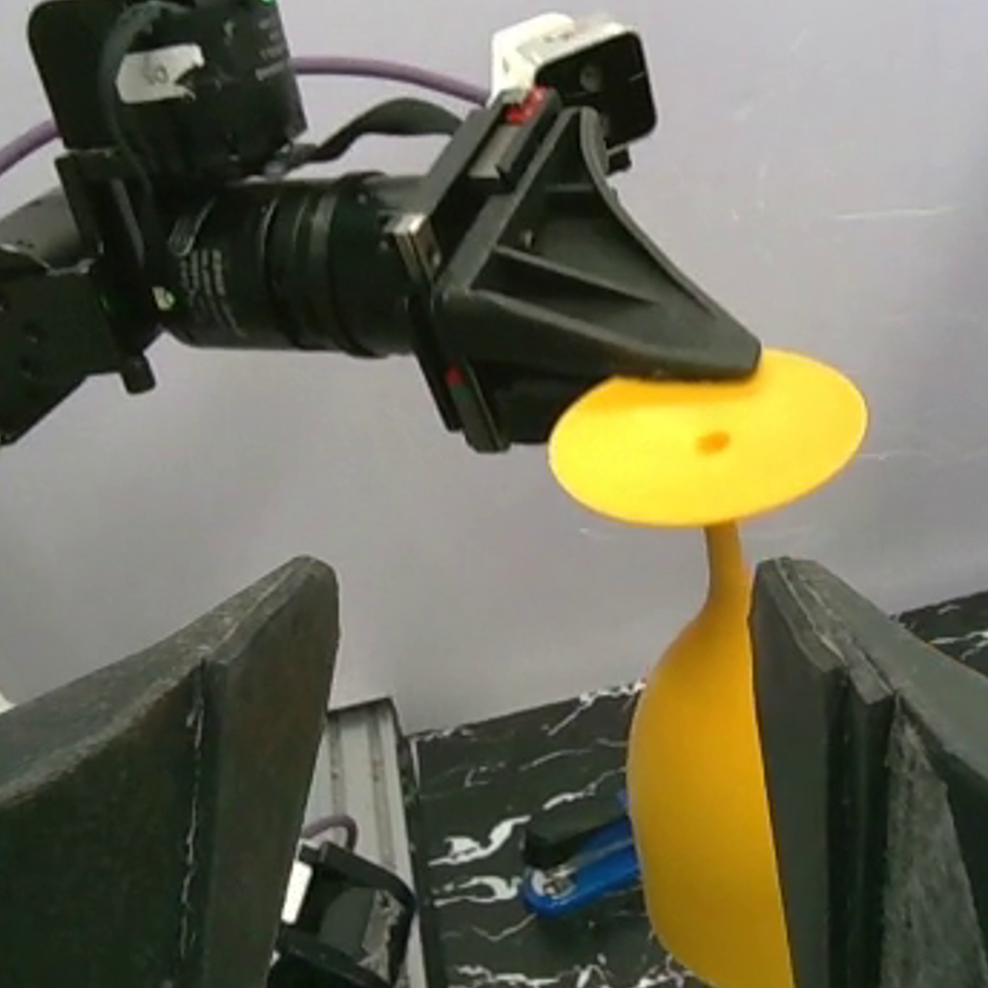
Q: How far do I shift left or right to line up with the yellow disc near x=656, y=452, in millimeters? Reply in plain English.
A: Taken left-right from the claw, the yellow disc near x=656, y=452 is located 22 mm to the right.
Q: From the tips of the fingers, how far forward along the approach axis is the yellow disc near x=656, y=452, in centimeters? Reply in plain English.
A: Along where the gripper points, the separation between its tips and the yellow disc near x=656, y=452 is 8.6 cm.
